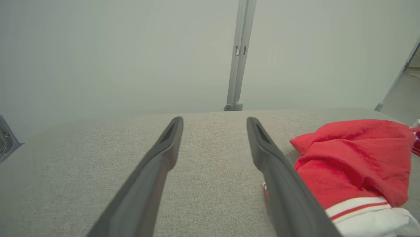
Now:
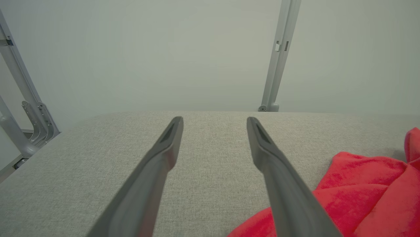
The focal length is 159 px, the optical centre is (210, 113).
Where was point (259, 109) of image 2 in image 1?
[225, 108]
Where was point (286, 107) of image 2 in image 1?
[249, 105]
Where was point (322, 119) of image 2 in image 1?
[270, 116]
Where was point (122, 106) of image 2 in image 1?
[88, 112]
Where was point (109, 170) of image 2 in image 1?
[77, 173]
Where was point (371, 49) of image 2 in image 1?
[315, 52]
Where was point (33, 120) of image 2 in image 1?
out of view
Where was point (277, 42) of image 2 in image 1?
[236, 48]
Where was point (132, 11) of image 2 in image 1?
[93, 17]
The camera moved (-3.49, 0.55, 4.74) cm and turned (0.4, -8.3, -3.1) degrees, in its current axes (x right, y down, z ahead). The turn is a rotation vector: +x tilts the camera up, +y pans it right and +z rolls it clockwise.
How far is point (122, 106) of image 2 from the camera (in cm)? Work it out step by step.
In image 1: (88, 112)
Lens distortion: small
With the camera's turn undone = (88, 112) rotated by (-0.4, 8.3, 3.1) degrees = (121, 108)
Disparity in y = 108 - 106 = 2 px, too small to triangulate
Depth by eye ≈ 69.9 cm
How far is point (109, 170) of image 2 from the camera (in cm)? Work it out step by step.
In image 1: (77, 173)
Lens distortion: too large to triangulate
Depth by eye ≈ 23.0 cm
